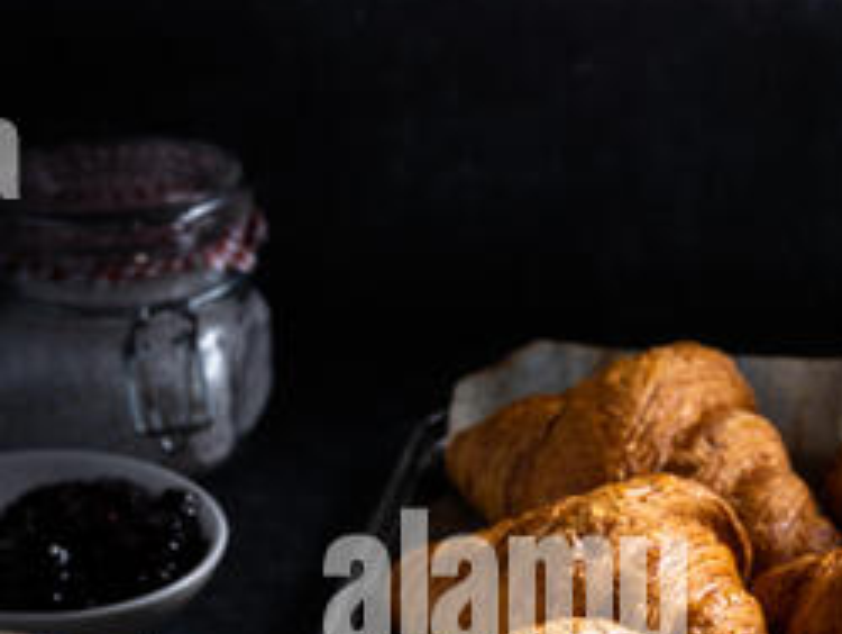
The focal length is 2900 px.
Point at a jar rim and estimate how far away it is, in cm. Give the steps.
Position in the image: (129, 180)
Endpoints: (21, 187), (244, 177)
Span in pixels = sqrt((244 - 21)^2 + (187 - 177)^2) = 223 px
Physical span ≈ 8.8 cm
Depth = focal length * physical span / span in pixels = 2900 * 8.8 / 223 = 114.4 cm
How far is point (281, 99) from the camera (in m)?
1.21
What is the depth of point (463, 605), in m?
0.96
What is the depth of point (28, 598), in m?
0.99
